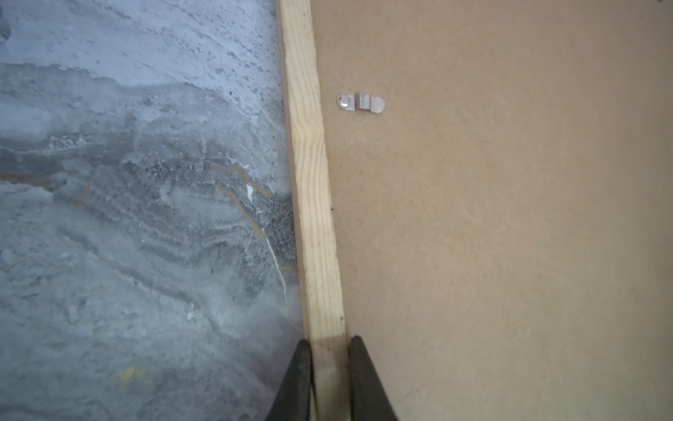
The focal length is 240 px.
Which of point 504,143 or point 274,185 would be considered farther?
point 504,143

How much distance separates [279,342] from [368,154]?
92 mm

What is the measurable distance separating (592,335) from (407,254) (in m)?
0.128

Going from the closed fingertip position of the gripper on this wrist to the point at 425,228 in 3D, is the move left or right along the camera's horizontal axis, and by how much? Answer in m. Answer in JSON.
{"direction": "right", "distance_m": 0.049}

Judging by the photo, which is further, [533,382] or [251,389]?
[533,382]

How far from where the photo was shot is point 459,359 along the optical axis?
116 millimetres

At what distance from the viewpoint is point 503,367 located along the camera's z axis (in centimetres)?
12.1

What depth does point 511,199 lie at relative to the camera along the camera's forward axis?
0.440 feet

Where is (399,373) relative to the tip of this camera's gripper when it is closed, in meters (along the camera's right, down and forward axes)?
(0.033, 0.016, 0.014)

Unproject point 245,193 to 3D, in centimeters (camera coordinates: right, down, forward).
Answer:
(-3.9, -1.0, 11.0)

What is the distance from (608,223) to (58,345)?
0.292 meters

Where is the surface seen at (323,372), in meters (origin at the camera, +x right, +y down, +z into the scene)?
(-0.002, 0.046, 0.075)

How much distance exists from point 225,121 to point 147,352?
0.318 ft

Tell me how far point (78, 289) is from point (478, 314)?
0.177m

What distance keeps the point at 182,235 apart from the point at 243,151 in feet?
0.145

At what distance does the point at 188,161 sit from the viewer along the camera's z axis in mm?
106

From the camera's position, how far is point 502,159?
0.445 feet

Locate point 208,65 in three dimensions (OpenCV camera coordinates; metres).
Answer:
(-0.058, -0.068, 0.113)

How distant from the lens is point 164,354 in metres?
0.095

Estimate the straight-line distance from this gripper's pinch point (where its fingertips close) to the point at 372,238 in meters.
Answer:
0.050

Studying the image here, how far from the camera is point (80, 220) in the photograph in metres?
0.094

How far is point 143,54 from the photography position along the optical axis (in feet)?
0.351

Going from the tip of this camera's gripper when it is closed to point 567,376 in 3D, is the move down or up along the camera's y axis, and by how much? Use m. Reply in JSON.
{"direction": "down", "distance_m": 0.031}

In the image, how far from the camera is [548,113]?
150mm
